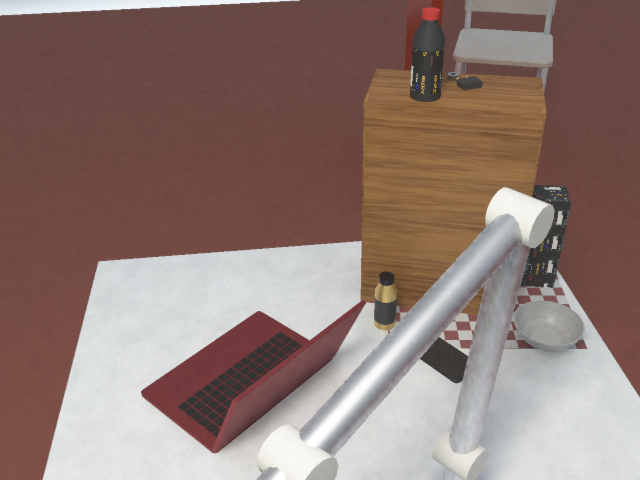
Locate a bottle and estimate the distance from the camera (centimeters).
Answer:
(385,302), 141.1 centimeters

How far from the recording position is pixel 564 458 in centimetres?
118.2

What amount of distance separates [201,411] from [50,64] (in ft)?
12.742

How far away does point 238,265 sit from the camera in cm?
164.9

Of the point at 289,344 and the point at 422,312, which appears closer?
the point at 422,312

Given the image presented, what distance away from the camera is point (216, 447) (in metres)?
1.181

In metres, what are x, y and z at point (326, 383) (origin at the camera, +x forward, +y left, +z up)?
(1.334, -0.012, -0.269)

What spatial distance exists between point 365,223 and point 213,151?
2205 mm

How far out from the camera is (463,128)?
49.70 inches

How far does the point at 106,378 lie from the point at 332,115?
267.5cm

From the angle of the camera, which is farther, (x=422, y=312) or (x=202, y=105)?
(x=202, y=105)

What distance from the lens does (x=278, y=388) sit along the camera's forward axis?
3.959ft

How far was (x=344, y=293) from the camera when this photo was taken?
1556 mm

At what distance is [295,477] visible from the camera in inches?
25.28

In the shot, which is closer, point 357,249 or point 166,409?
point 166,409

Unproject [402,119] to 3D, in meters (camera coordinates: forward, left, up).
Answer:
(1.277, -0.148, 0.216)

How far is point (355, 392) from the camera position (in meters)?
0.688

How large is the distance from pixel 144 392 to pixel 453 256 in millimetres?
647

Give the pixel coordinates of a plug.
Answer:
(469, 83)
